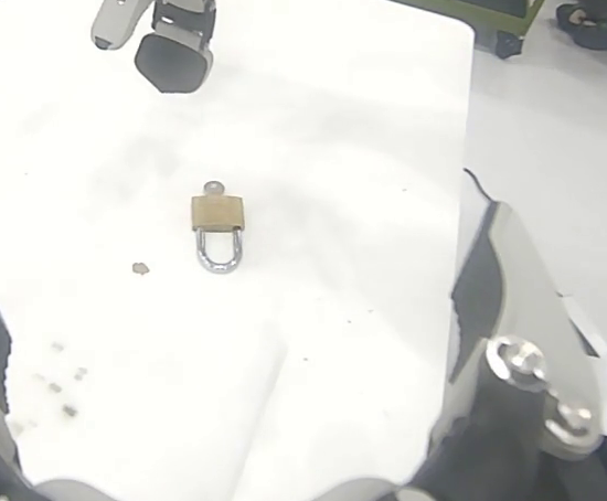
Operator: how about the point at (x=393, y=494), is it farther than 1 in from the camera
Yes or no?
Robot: Yes
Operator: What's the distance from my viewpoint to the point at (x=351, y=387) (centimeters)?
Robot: 39.2 cm
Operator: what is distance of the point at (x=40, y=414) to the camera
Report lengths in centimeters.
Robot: 32.7 cm
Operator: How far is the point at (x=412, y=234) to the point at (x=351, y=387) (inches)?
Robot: 6.4 in
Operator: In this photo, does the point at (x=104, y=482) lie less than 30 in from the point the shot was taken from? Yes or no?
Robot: Yes
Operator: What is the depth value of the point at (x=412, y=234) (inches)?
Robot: 19.4 in
